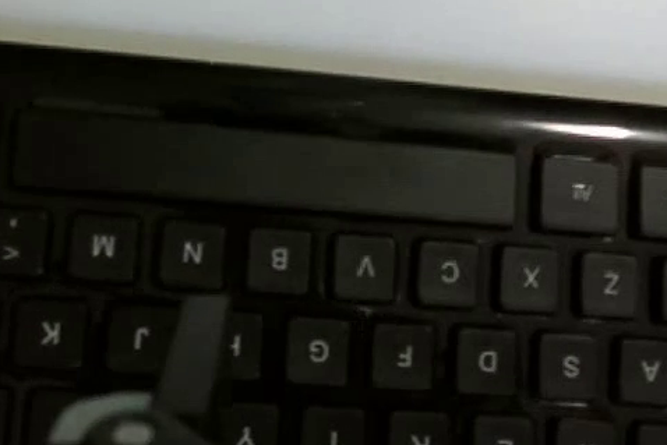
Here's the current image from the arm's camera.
Say the space bar is blown rightward. Does it drift toward the middle or the edge of the image?
Options: the edge | the middle
the middle
If this photo were printed across a two-page spread, which page would the space bar be on, left or right?
Options: right | left
left
